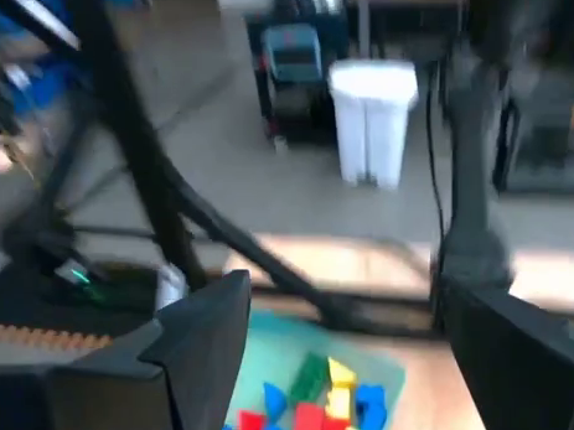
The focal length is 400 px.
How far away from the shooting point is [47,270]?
2.023ft

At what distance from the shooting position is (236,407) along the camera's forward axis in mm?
471

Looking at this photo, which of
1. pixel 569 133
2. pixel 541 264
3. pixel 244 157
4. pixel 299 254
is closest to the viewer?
pixel 541 264

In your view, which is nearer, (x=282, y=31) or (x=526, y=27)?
(x=526, y=27)

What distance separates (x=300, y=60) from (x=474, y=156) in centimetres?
186.2

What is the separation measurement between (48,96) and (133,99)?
282.7 cm

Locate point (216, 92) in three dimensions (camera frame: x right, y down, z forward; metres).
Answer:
(-0.560, -0.983, 3.256)

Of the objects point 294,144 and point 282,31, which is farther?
point 294,144

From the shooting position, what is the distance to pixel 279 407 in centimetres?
44.9

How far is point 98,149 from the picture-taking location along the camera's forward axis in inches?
113.74

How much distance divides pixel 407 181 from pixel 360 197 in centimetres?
29.2

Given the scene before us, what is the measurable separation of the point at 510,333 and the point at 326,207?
1.925 meters

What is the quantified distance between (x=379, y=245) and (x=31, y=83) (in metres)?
2.795

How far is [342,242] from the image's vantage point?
0.672 m

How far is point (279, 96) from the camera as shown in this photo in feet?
7.808

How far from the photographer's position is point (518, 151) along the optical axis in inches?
70.86

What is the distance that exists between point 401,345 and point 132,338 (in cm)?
49.3

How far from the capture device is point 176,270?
52.7 centimetres

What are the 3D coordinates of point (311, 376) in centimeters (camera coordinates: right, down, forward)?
(2.9, 18.6, 46.1)

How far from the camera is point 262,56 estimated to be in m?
2.179

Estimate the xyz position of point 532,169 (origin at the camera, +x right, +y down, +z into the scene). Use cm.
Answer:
(116.7, -21.8, 183.3)

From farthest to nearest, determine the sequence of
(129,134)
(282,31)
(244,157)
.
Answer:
(244,157) > (282,31) > (129,134)

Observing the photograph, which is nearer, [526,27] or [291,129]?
[526,27]
